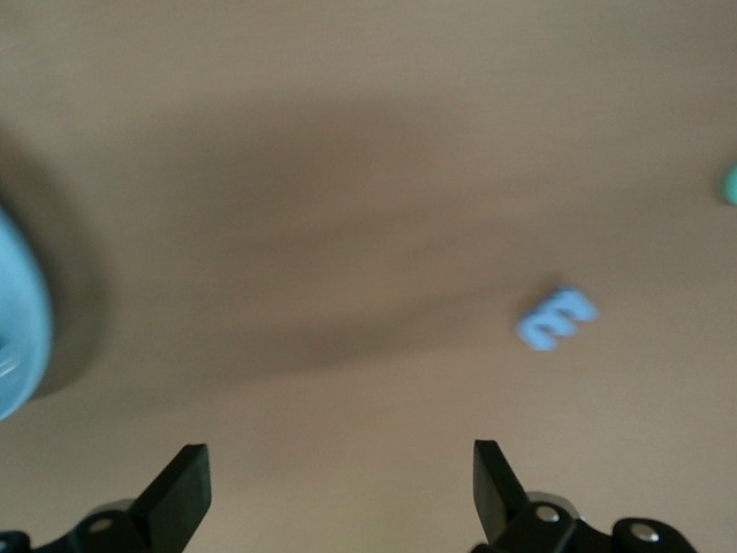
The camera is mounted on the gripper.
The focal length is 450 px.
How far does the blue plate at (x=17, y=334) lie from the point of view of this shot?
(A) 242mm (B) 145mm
(A)

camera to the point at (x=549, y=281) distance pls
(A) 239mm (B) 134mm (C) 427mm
(A)

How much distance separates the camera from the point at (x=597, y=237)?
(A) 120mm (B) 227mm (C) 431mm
(B)

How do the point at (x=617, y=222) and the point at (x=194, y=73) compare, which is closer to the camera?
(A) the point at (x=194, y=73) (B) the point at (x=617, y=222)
(A)

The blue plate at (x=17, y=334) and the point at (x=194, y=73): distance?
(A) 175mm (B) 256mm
(A)

